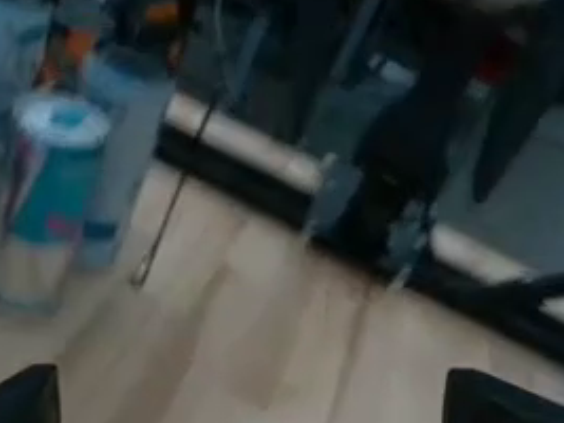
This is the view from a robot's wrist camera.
How far away does the surface at <68, 96> sit from the point where this was shot? Answer in centimetres. 42.8 cm
does the camera sit more than 88 cm from the surface at <208, 345>
Write 1 for yes and 0 for no. 0
From the camera's point of view, which is nearer: the surface at <197, 151> or the surface at <43, 170>? the surface at <43, 170>
How big is the depth gap between the surface at <400, 195> and the surface at <49, 9>? Answer in centimetres. 28.1 cm
I'd like the distance from the camera to the surface at <98, 26>. Answer in centimetres. 42.2 cm
